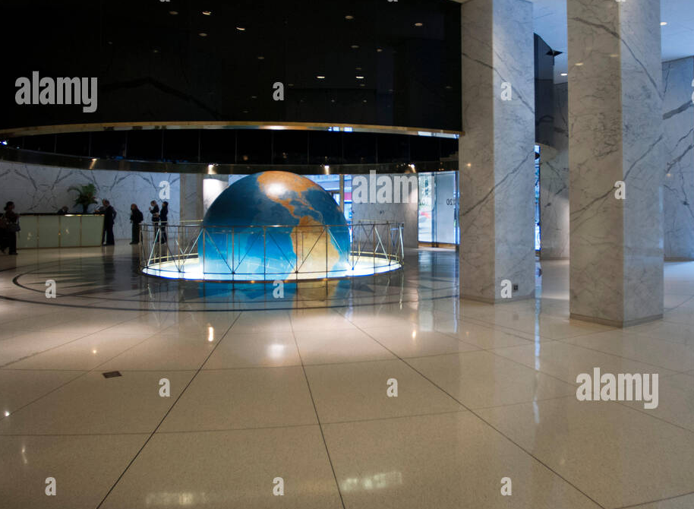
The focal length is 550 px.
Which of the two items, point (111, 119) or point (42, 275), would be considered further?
point (42, 275)

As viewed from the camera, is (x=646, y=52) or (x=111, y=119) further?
(x=111, y=119)

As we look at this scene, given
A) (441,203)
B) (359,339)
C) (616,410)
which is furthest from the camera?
(441,203)

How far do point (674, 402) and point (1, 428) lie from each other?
4529mm

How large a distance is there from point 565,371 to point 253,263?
7131mm

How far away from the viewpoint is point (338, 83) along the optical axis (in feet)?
26.4

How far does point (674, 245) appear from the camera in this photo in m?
13.3

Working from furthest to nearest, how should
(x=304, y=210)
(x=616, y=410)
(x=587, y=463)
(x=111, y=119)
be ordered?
(x=304, y=210)
(x=111, y=119)
(x=616, y=410)
(x=587, y=463)

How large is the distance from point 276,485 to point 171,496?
0.49 meters

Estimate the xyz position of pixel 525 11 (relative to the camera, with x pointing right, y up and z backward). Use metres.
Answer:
(2.87, 3.92, -8.38)

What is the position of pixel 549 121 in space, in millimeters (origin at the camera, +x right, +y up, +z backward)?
(4570, 3003, -11802)

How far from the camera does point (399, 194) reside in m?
20.3

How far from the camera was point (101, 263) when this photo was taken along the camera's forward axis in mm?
13511

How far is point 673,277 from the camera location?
409 inches

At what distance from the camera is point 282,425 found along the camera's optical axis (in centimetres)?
363

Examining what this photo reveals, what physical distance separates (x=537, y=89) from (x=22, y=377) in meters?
9.55

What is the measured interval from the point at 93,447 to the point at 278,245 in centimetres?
734

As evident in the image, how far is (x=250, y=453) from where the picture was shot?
3214mm

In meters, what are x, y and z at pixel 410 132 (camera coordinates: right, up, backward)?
(1.02, 1.94, -8.51)

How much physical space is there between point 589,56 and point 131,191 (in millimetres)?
19792

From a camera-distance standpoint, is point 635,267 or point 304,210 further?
point 304,210

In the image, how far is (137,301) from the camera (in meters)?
8.25

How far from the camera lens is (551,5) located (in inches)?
337
